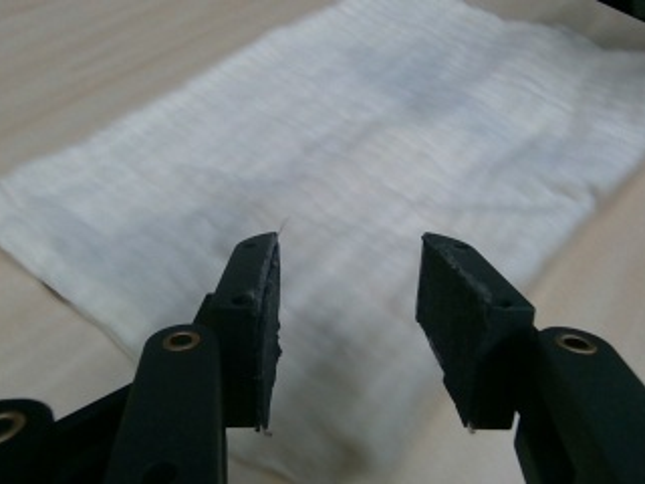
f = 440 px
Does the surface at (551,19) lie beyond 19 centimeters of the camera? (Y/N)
Y

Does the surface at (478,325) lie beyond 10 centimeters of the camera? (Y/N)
N

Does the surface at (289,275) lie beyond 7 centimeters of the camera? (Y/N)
Y

